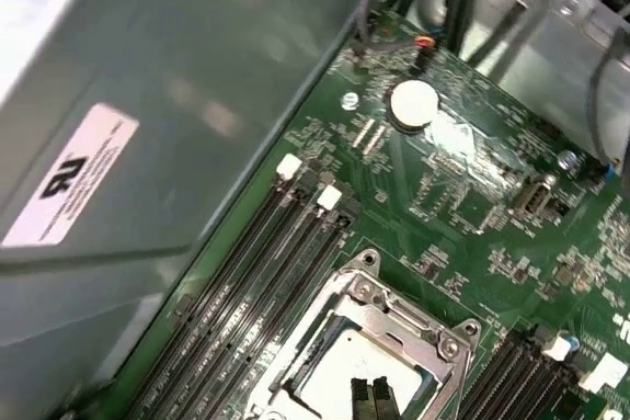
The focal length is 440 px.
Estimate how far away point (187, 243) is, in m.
0.174
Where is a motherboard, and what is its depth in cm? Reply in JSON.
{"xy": [422, 237], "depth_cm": 19.6}
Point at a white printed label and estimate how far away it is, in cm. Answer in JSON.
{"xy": [99, 140], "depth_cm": 8.0}
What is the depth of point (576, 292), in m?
0.200
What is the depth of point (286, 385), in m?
0.191
